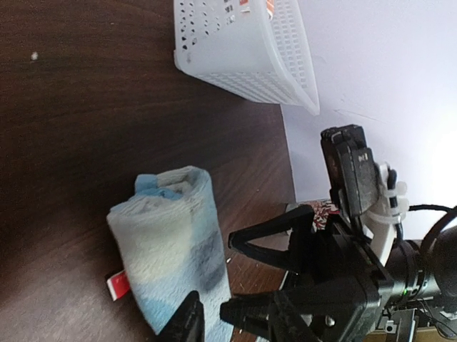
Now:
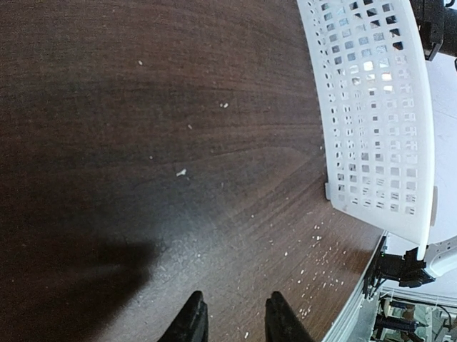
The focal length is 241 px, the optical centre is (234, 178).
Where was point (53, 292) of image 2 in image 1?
on the gripper
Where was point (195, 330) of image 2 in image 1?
on the gripper
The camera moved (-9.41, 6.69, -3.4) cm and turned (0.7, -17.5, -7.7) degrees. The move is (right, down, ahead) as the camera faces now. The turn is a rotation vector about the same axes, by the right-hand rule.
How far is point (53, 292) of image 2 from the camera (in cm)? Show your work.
Match in image 1: it moves with the camera, so can't triangulate
Depth by eye ≈ 6.9 cm
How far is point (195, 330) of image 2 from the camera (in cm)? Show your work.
Match in image 1: it moves with the camera, so can't triangulate
Depth by eye ≈ 7.1 cm
